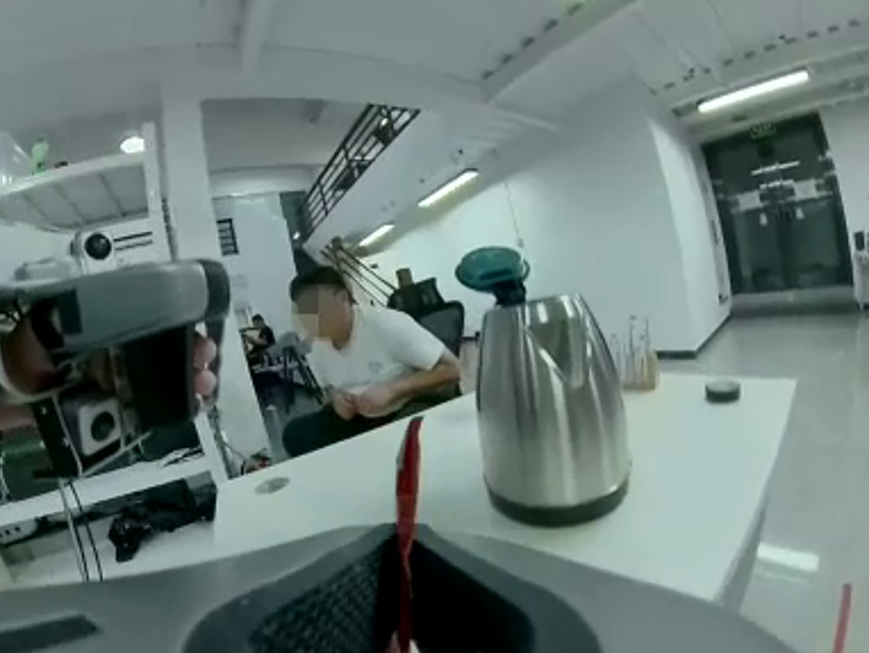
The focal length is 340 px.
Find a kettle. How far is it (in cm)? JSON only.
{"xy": [547, 392], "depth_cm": 27.8}
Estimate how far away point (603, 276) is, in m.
3.441
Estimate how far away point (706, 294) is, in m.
3.137
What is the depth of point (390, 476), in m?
0.476
